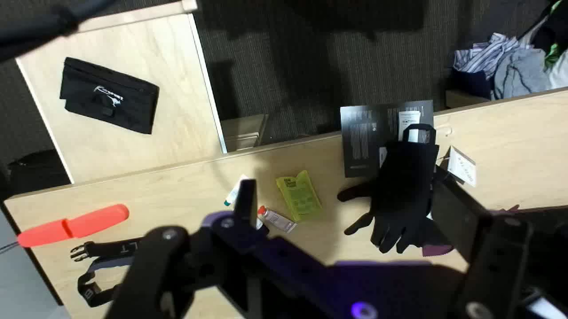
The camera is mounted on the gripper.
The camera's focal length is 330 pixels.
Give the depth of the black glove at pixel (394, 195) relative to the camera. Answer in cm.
55.4 centimeters
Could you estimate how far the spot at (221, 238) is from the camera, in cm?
10.7 centimeters
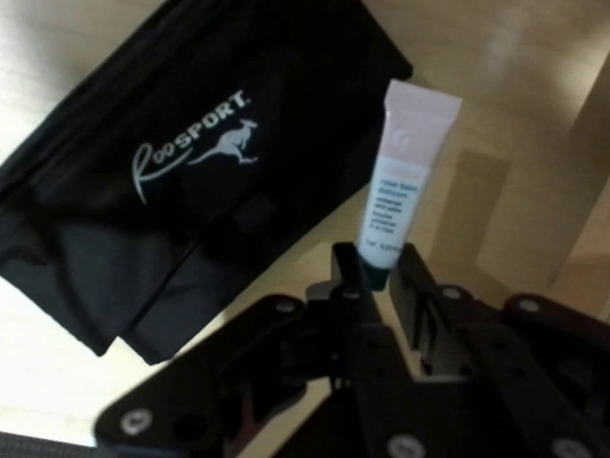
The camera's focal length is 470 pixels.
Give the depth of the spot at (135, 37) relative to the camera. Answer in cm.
16.9 centimeters
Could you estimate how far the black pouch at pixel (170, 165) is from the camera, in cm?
17.2 centimeters
